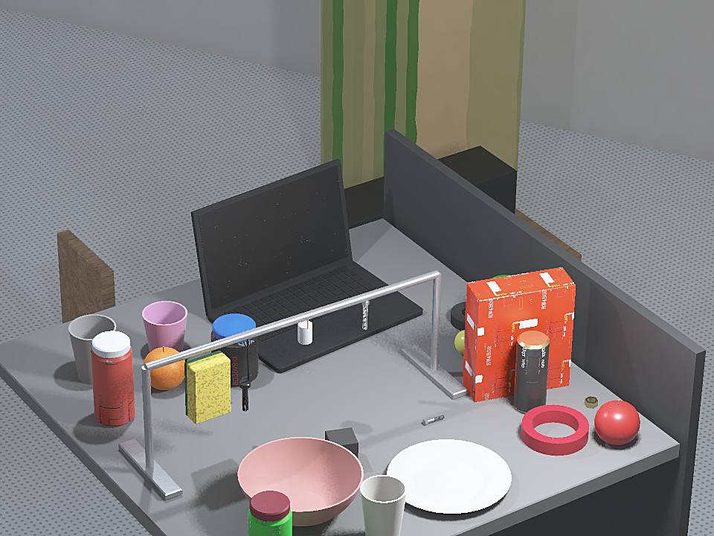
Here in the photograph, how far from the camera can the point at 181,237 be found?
20.730 feet

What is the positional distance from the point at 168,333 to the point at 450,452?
0.53 metres

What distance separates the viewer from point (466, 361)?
406.6cm

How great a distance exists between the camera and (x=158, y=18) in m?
7.24

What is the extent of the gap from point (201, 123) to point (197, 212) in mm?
2678

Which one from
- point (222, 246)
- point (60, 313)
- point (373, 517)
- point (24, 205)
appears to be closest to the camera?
point (373, 517)

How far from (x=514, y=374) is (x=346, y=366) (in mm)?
291

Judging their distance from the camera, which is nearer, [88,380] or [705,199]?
[88,380]

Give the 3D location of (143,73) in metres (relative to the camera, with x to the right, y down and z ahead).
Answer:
(-0.617, -0.562, 7.104)

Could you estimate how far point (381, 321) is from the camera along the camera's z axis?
13.928 ft

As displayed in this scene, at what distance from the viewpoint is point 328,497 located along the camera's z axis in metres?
3.82

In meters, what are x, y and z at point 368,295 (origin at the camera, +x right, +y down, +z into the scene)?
(0.019, 0.045, 3.958)

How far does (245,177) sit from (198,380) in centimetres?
280.9

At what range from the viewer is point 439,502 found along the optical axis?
3815mm

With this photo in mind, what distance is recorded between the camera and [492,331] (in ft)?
13.11

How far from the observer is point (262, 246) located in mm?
4289

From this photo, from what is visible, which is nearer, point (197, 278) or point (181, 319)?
point (181, 319)

